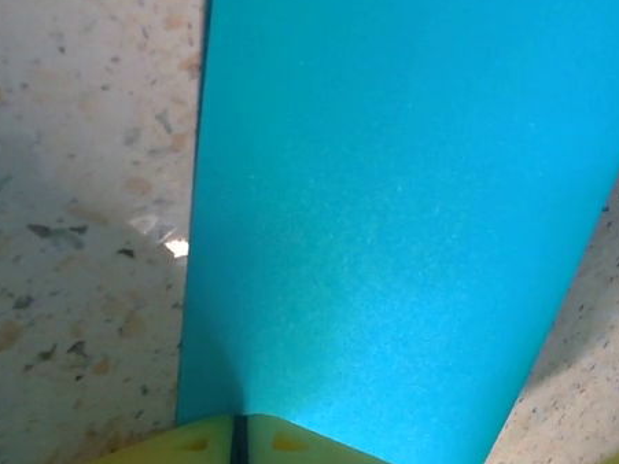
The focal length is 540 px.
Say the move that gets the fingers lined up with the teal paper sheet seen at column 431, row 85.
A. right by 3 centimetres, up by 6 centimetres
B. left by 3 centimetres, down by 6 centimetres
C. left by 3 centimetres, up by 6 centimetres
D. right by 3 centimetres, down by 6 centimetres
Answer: A
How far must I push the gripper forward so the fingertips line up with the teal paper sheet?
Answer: 2 centimetres
